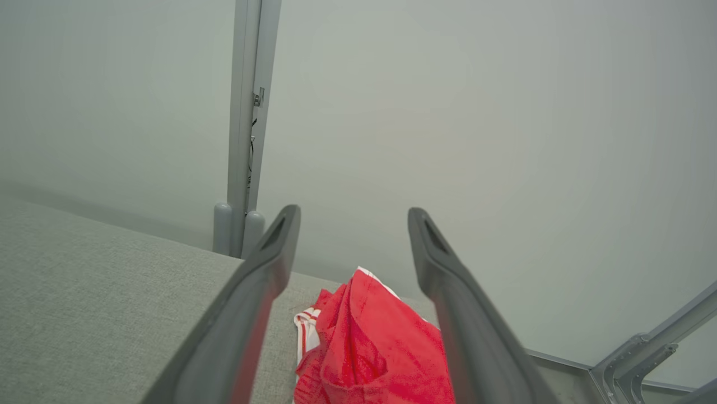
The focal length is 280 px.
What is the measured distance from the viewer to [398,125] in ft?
1.565

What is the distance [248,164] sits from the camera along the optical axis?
52.9 centimetres

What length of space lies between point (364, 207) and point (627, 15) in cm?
51.4

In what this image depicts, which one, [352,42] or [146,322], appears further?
[352,42]

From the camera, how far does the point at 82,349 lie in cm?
20.1

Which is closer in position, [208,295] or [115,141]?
[208,295]

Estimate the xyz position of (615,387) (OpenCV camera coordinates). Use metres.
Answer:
(0.653, 0.481, 0.646)

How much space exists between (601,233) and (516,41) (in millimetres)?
446

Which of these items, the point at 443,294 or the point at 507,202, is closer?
the point at 443,294

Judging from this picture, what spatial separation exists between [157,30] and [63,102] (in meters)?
0.253

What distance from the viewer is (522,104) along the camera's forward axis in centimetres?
44.8

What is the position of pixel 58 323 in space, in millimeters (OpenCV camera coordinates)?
(-245, 104, 210)

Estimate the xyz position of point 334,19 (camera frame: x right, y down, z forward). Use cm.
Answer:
(-3.3, -26.2, 40.3)

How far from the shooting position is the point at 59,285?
0.780ft

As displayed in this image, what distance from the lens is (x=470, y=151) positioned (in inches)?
19.43

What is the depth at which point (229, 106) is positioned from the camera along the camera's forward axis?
1.570 feet

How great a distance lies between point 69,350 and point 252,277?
0.248m

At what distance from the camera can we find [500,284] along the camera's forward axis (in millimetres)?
648

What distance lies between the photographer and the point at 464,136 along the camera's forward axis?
1.577ft

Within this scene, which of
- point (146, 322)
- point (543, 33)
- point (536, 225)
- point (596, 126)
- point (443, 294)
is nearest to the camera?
point (443, 294)

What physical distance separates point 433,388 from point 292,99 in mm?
441

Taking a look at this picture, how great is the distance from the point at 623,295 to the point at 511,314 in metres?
0.271

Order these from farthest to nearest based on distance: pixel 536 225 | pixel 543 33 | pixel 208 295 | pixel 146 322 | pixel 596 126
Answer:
pixel 536 225 > pixel 596 126 > pixel 543 33 > pixel 208 295 > pixel 146 322
